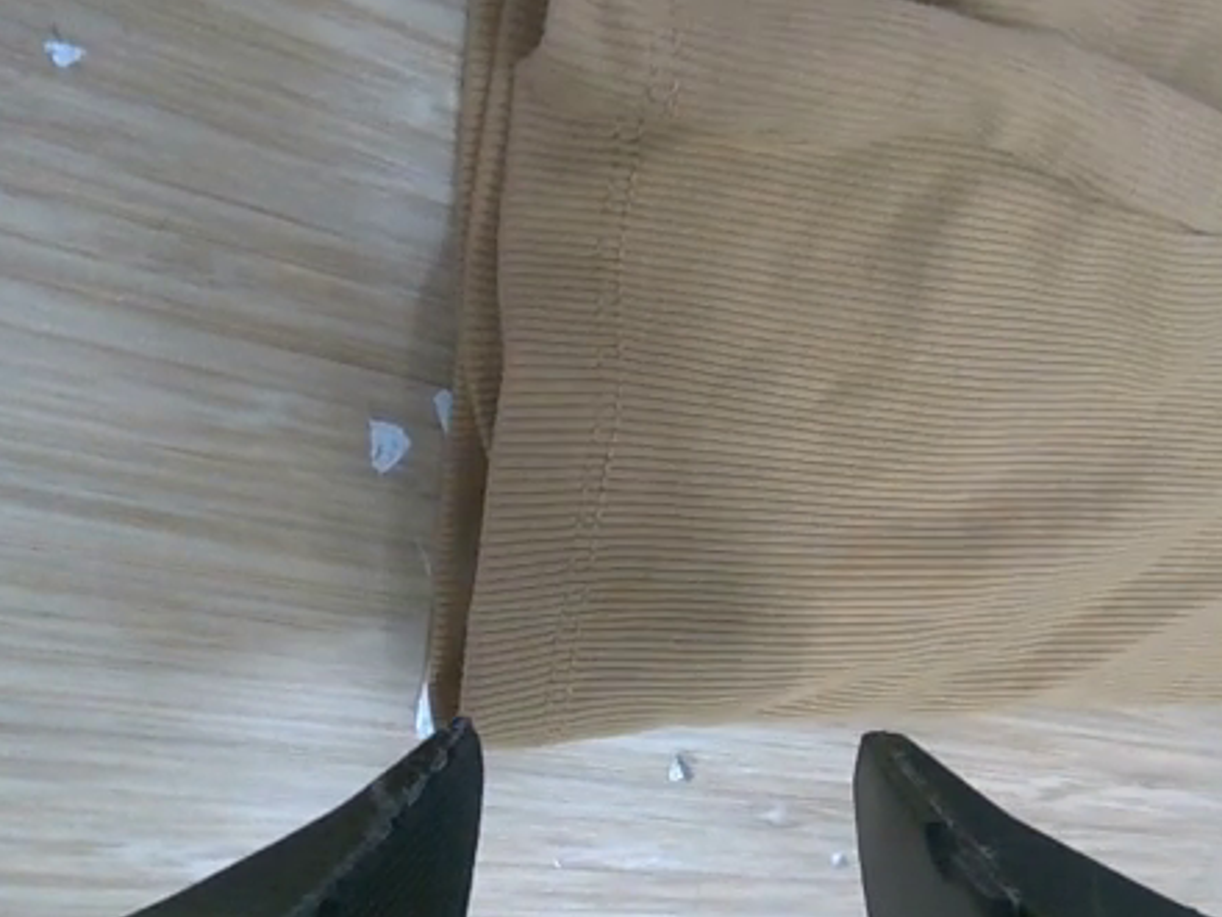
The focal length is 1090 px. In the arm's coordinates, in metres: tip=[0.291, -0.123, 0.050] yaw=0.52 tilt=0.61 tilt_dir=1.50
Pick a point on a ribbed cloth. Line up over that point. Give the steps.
Ribbed cloth: at (978, 320)
Where the gripper would land: (602, 653)
Error right in the picture ≈ 0.068 m
Error up in the picture ≈ 0.050 m
Picture right, in the arm's axes = (cos(yaw), sin(yaw)) = (cos(0.52), sin(0.52)) = (0.868, 0.497)
Picture up, in the arm's axes = (-sin(yaw), cos(yaw)) = (-0.497, 0.868)
Move = error right × picture right + error up × picture up = 0.068 × (0.868, 0.497) + 0.050 × (-0.497, 0.868) = (0.034, 0.077) m
Target = tip + move = (0.291, -0.123) + (0.034, 0.077) = (0.325, -0.046) m
Distance to move = √(0.034² + 0.077²) = 0.084 m
Already lined up (within 0.02 m)? 0.084 ≥ 0.02, so no
